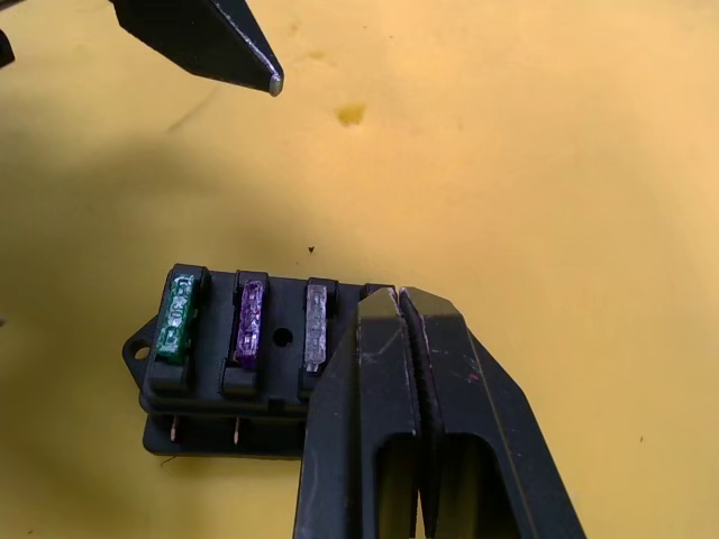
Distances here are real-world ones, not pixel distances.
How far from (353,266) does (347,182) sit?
34 mm

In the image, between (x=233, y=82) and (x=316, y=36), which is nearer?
(x=233, y=82)

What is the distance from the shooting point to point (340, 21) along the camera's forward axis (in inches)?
7.80

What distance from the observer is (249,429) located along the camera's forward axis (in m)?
0.12

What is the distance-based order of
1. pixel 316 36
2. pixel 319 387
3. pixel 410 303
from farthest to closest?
pixel 316 36, pixel 410 303, pixel 319 387

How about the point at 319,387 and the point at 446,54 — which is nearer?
the point at 319,387

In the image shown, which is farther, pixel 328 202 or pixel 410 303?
pixel 328 202

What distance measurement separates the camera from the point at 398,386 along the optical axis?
6.4 centimetres

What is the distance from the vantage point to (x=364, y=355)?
6.8 centimetres

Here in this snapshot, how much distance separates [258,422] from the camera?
116 mm

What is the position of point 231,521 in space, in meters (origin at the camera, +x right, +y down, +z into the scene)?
(-0.033, 0.066, 0.112)

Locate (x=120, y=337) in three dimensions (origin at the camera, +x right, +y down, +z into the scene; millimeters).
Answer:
(-71, 22, 130)

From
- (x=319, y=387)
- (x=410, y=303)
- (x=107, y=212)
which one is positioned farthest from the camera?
(x=107, y=212)

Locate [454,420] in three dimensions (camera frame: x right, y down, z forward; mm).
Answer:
(13, 21, 60)

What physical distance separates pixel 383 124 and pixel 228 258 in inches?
3.19

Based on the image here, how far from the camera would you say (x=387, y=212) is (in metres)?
0.16

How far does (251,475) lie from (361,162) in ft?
0.36

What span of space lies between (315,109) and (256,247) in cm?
6.5

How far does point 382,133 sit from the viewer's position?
17.3 cm

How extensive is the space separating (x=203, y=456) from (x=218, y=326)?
0.04m

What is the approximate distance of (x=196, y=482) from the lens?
4.57 inches

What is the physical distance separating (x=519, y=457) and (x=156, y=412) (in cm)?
8.9

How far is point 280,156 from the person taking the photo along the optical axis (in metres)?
0.16
